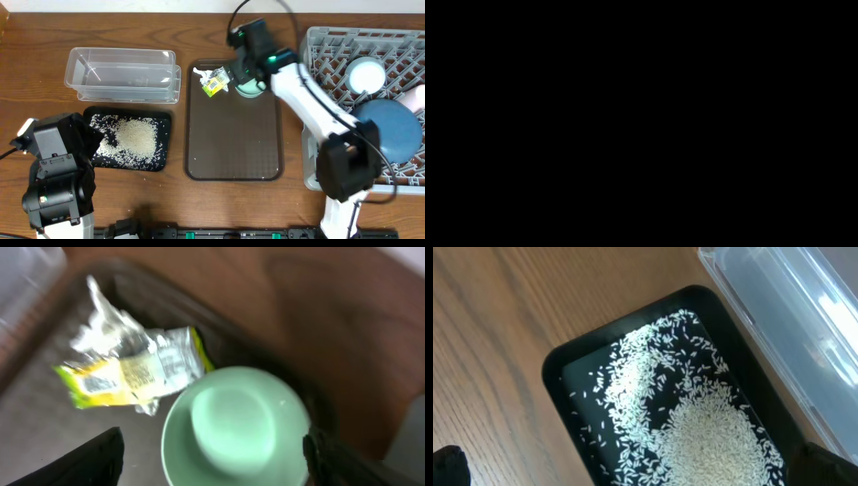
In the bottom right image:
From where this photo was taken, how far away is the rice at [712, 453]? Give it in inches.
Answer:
It's 14 in away.
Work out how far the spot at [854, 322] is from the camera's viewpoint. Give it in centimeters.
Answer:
Around 42 cm.
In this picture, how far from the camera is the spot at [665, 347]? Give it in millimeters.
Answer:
The depth is 370 mm.
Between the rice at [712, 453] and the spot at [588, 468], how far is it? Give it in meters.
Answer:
0.12 m or so.
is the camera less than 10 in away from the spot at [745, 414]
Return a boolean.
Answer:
False
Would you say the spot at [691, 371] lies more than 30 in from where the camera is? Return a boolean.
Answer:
False
